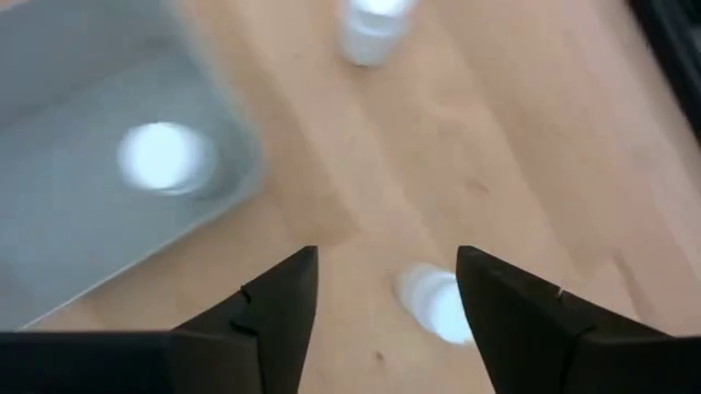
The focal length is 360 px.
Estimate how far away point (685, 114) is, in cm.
30.7
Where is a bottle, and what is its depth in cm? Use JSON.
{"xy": [376, 18], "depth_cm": 21.1}
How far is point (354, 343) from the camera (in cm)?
26.7
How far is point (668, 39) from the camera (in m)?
0.29
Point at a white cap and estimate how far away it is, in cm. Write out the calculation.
Position in the image: (164, 153)
Edges: (165, 123), (165, 193)
Size in pixels = 193 − 123 = 70 px
Real size ≈ 3.7 cm
Depth = focal length × real size ÷ size in pixels = 360 × 3.7 ÷ 70 = 19.0 cm
